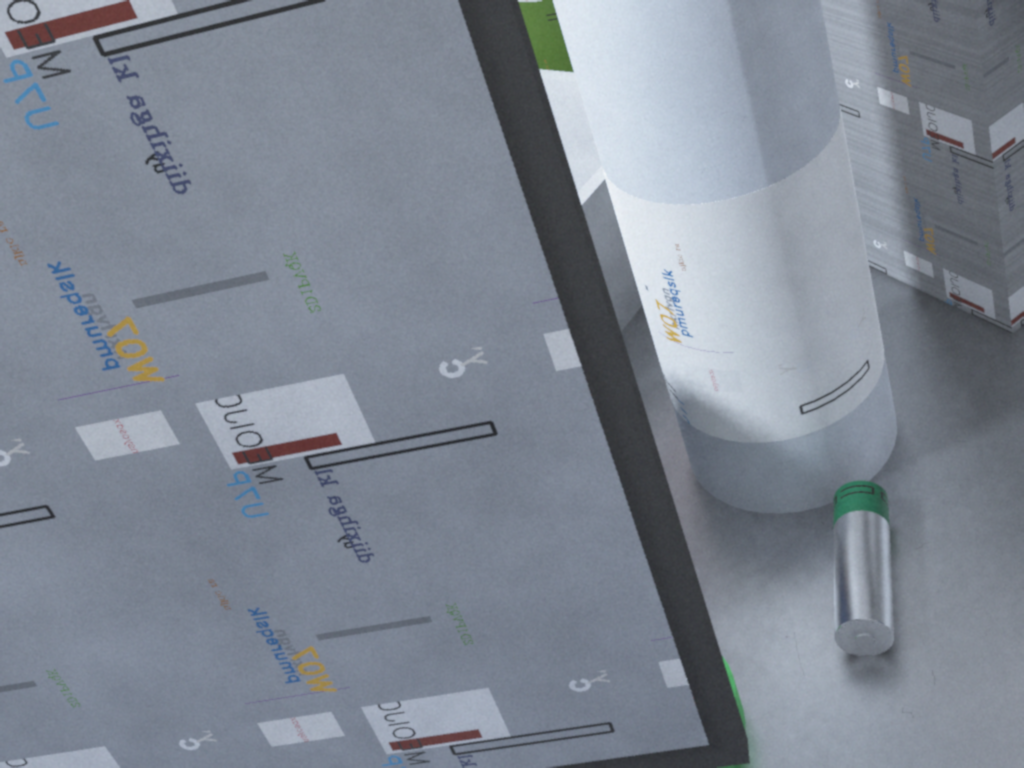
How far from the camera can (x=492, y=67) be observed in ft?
0.981

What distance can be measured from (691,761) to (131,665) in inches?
5.93

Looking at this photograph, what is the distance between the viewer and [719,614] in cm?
61.9

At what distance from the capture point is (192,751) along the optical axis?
439 millimetres

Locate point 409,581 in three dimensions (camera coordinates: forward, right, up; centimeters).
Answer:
(39.1, -2.5, -4.8)

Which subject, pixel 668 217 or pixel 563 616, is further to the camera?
pixel 668 217

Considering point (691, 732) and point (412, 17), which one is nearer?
point (412, 17)

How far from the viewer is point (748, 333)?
589mm

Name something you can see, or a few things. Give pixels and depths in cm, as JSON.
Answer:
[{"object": "battery", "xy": [862, 569], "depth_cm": 58.8}]

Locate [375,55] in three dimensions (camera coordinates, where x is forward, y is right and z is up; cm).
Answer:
(29.8, -2.5, 6.1)

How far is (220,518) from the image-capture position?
37.9cm

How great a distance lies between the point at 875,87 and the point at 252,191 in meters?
0.413

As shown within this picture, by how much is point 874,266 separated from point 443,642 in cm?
40.7

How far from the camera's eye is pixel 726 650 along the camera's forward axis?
0.604 m

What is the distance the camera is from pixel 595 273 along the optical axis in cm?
32.9

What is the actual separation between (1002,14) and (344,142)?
1.227 ft

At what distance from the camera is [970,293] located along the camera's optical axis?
69.7 cm

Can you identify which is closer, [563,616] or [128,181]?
[128,181]
